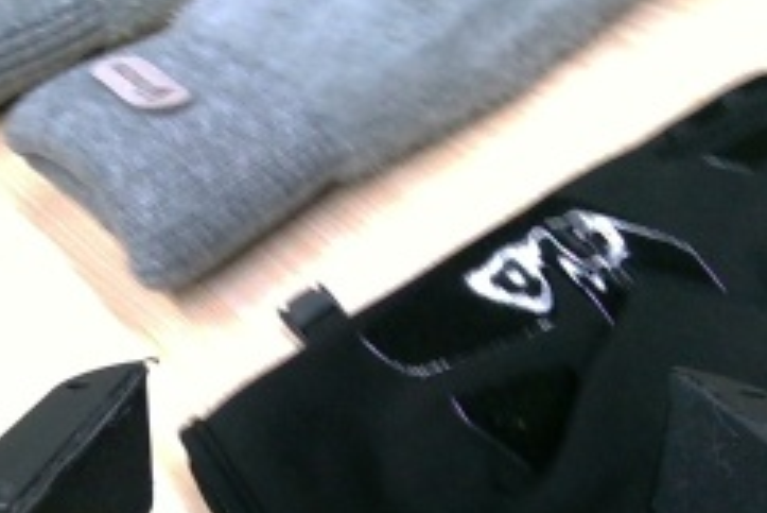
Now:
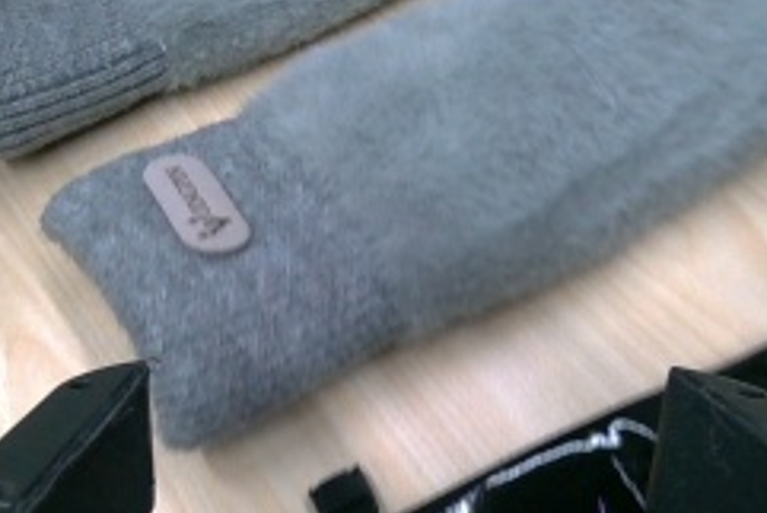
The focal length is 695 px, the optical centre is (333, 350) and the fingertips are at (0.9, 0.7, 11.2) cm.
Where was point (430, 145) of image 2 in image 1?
[337, 6]
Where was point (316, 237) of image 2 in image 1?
[250, 92]
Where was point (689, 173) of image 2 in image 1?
[571, 3]
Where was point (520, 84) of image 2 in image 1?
out of view
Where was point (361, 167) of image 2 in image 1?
[281, 35]
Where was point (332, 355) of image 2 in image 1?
[279, 182]
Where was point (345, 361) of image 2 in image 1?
[292, 190]
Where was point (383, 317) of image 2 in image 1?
[320, 145]
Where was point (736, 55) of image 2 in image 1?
out of view
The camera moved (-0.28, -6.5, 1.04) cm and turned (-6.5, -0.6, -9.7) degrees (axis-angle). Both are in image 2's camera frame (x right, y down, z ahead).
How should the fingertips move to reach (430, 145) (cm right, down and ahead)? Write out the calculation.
In image 1: (337, 6)
Lens distortion: small
With the camera's turn undone = (337, 6) rotated by (6.5, 0.6, 9.7) degrees = (413, -92)
Parallax in y = -92 - 145 = -237 px
Pixels from centre = -92 - 350 = -442 px
Depth = (focal length × move down - pixels from centre × move ahead) / parallax = (695 × (-6.5) - (-442) × 1.04) / (-237) = (-4517.5 - (-459.68)) / (-237) = -4057.82 / (-237) = 17.1 cm
Right of the camera = (x - centre x) × depth / focal length = (430 - 333) × 17.1 / 695 = 2.4 cm
Down from the camera = (y - centre y) × depth / focal length = (145 - 350) × 17.1 / 695 = -5.0 cm
From the fingertips = (right, down, depth) - fingertips = (2.4, -5.0, 17.1) - (0.9, 0.7, 11.2) = (1.5, -5.7, 5.9) cm
Is that point where the fingertips would close? no
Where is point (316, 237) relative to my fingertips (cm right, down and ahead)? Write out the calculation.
In image 1: (250, 92)
Lens distortion: small
With the camera's turn undone = (250, 92) rotated by (6.5, 0.6, 9.7) degrees = (307, -12)
Parallax in y = -12 - 237 = -249 px
Pixels from centre = -12 - 350 = -362 px
Depth = (focal length × move down - pixels from centre × move ahead) / parallax = (695 × (-6.5) - (-362) × 1.04) / (-249) = (-4517.5 - (-376.48)) / (-249) = -4141.02 / (-249) = 16.6 cm
Right of the camera = (x - centre x) × depth / focal length = (316 - 333) × 16.6 / 695 = -0.4 cm
Down from the camera = (y - centre y) × depth / focal length = (237 - 350) × 16.6 / 695 = -2.7 cm
From the fingertips = (right, down, depth) - fingertips = (-0.4, -2.7, 16.6) - (0.9, 0.7, 11.2) = (-1.3, -3.4, 5.4) cm
Is that point where the fingertips would close? no
